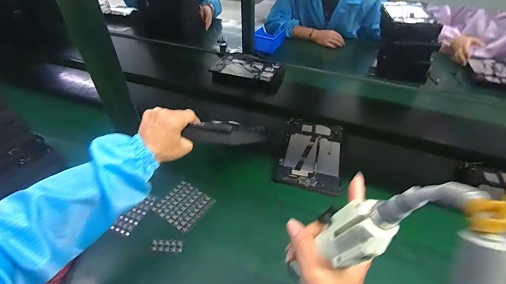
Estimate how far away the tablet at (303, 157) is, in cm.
69.0
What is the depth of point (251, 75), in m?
1.005
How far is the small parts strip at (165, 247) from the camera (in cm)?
50.4
